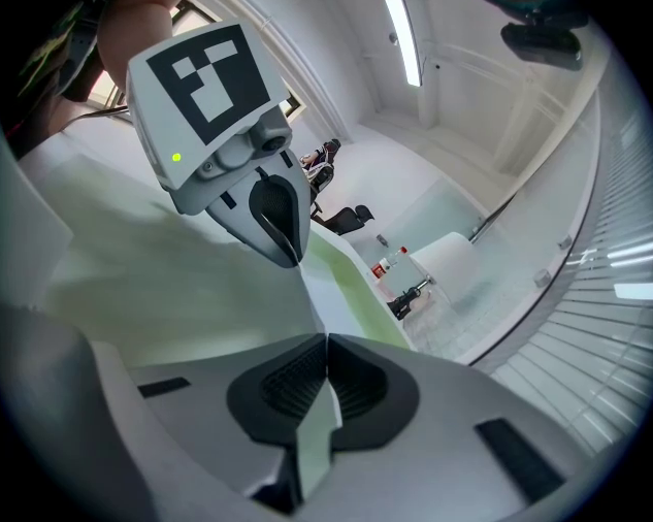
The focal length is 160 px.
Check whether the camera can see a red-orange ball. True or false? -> false
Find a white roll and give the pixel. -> 451,258
